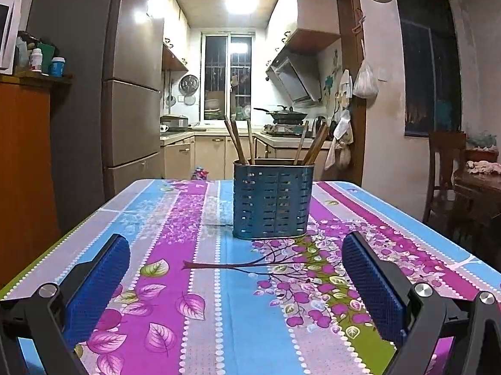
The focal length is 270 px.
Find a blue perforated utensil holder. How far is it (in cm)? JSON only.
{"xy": [272, 191], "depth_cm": 46.1}
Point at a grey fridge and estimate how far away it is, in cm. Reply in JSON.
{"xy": [91, 11], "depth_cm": 89.6}
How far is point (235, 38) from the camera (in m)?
3.738
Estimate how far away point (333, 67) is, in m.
2.089
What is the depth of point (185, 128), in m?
3.343
